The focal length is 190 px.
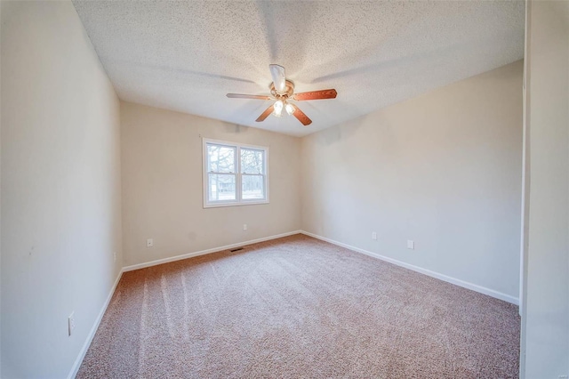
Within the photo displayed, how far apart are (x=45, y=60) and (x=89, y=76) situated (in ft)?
2.34

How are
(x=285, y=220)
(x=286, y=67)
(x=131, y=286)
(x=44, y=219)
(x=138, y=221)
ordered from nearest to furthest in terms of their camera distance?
(x=44, y=219) → (x=286, y=67) → (x=131, y=286) → (x=138, y=221) → (x=285, y=220)

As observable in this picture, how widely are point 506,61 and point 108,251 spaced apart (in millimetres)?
4655

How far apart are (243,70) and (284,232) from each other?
342cm

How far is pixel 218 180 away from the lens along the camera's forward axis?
12.0 ft

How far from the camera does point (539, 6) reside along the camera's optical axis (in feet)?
2.39

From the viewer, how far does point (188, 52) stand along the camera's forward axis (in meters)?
1.74

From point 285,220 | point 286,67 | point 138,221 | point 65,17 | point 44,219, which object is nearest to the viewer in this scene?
point 44,219

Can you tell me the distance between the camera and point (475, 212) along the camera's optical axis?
7.20 feet

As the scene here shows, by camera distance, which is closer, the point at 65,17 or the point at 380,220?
the point at 65,17

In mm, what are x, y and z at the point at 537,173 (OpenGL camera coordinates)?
(1018, 63, -755)

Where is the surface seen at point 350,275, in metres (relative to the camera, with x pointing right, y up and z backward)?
(0.92, -1.19, -2.60)

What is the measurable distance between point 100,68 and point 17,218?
1810 mm

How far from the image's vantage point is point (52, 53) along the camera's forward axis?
1099 mm

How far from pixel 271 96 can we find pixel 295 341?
2.53 metres

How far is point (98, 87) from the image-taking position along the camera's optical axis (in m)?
1.82

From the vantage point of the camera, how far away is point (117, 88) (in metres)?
2.39

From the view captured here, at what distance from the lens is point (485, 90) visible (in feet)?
6.83

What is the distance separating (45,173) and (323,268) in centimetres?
290

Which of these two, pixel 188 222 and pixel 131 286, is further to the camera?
pixel 188 222

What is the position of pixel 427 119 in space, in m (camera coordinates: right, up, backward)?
(1.94, 0.95, -2.55)

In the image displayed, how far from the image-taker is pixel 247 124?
12.3 ft

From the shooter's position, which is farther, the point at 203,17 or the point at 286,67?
the point at 286,67
